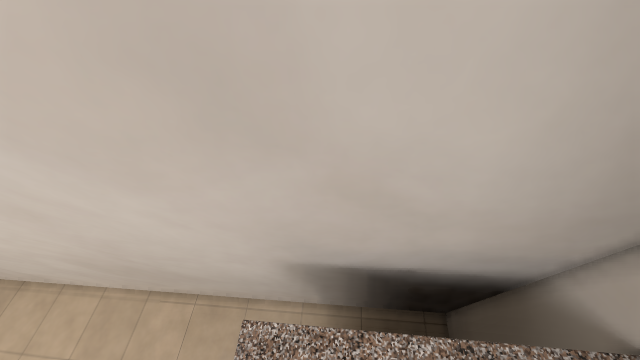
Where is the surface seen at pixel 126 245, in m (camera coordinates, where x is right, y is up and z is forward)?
(-0.492, -0.167, 0.621)

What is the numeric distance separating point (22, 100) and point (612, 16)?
444 millimetres

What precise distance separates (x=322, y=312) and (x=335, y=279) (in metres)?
0.617

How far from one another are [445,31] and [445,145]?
10.7cm

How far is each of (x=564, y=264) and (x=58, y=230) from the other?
3.526 feet

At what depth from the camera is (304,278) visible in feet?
2.546

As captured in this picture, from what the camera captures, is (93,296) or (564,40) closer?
(564,40)

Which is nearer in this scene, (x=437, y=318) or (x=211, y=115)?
(x=211, y=115)

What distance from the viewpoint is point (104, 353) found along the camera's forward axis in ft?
4.141

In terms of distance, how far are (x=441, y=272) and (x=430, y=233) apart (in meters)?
0.256

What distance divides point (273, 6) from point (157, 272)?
1052mm

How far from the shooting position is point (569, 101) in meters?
0.179

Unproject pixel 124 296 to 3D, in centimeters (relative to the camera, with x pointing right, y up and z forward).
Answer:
(-113.3, -67.5, 141.5)

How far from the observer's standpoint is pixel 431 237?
41.3 centimetres

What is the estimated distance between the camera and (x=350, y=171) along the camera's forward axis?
274mm

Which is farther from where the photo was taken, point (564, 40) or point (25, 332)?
point (25, 332)

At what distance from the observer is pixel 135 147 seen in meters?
0.270

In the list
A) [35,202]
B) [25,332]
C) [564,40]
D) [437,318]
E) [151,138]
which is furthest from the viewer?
[25,332]

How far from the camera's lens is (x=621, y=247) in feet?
1.256

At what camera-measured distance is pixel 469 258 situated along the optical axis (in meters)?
0.486

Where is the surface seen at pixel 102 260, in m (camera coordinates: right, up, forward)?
(-0.716, -0.265, 0.804)

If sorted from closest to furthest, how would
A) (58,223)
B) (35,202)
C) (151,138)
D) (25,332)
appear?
1. (151,138)
2. (35,202)
3. (58,223)
4. (25,332)

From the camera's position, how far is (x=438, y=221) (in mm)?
360
